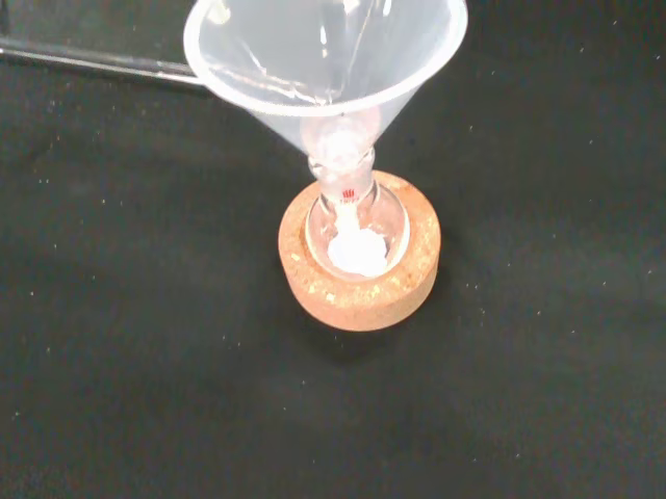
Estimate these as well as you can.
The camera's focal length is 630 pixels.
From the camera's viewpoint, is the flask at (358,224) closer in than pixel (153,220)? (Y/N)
Y
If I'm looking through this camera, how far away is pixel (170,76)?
It's 41.0 cm away.
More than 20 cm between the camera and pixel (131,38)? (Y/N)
Y
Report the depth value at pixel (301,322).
32.0 cm or so.
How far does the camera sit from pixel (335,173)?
Somewhere near 24.7 cm.
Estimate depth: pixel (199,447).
That's 29.3 cm.
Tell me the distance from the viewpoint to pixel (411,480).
28.0 cm from the camera.
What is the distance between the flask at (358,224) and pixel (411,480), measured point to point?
It's about 11.5 cm.
